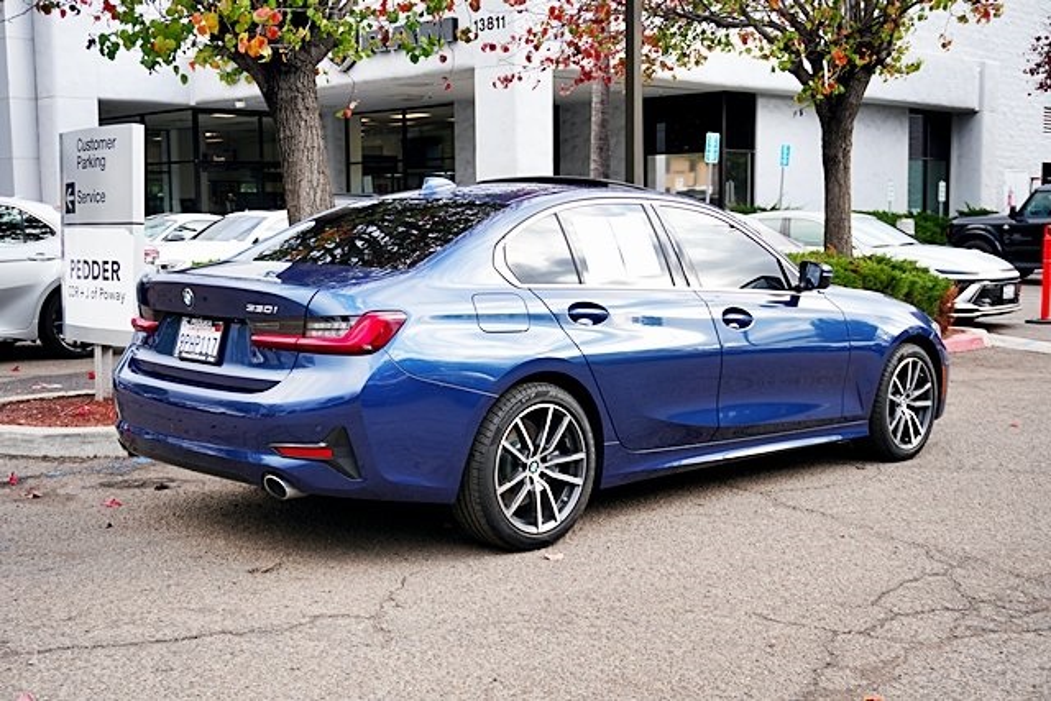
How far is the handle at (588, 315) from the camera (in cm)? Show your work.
Endpoints: (567, 313), (609, 313)
Physical size ≈ 16.1 cm
Size in pixels = 609 - 567 = 42 px
Focal length ≈ 1260 px
Distance from the camera = focal length · physical size / size in pixels = 1260 · 16.1 / 42 = 483.0 cm
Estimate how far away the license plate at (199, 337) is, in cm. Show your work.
Endpoints: (177, 337), (220, 344)
Physical size ≈ 16.3 cm
Size in pixels = √((220 - 177)² + (344 - 337)²) = 44 px
Distance from the camera = focal length · physical size / size in pixels = 1260 · 16.3 / 44 = 466.8 cm
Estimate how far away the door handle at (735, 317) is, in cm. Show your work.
Endpoints: (721, 318), (753, 318)
Physical size ≈ 14.2 cm
Size in pixels = 753 - 721 = 32 px
Distance from the camera = focal length · physical size / size in pixels = 1260 · 14.2 / 32 = 559.1 cm
